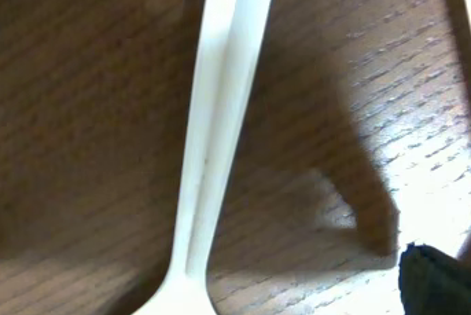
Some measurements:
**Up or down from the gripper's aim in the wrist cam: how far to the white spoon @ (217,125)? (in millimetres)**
Jog 29 mm up.

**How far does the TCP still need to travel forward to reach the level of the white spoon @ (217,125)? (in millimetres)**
10 mm forward.

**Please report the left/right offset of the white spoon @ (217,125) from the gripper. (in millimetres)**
Best guess: 7 mm to the right.

